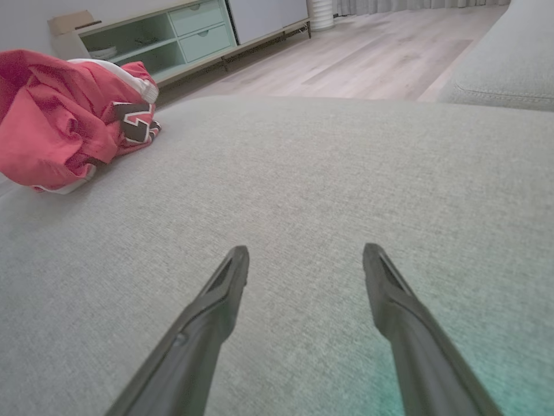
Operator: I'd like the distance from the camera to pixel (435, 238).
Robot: 5.3 in
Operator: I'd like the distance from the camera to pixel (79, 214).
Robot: 10.4 in
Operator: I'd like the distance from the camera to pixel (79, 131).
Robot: 11.8 in
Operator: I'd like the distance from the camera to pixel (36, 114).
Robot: 11.1 in
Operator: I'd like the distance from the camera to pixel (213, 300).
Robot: 3.2 in
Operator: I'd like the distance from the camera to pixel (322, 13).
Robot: 114.2 in
